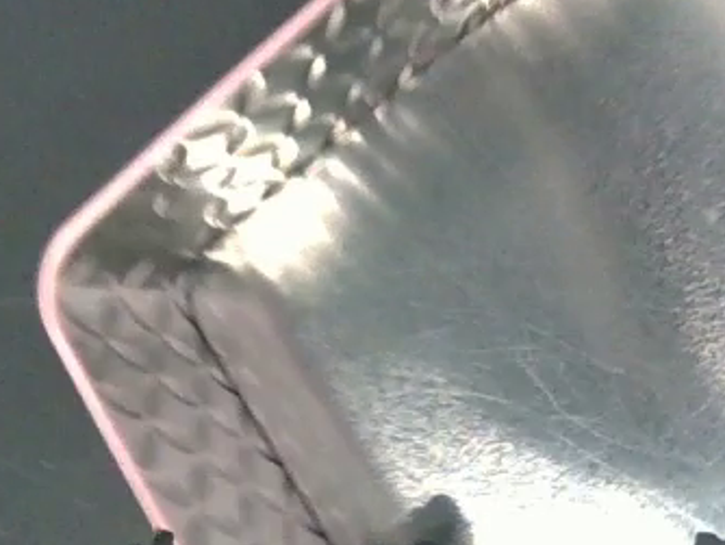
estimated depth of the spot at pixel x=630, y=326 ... 15.5cm
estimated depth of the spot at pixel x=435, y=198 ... 16.9cm
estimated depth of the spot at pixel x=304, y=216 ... 17.8cm
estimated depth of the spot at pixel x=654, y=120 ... 15.4cm
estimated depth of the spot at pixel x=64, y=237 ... 14.2cm
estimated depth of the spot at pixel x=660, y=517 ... 15.1cm
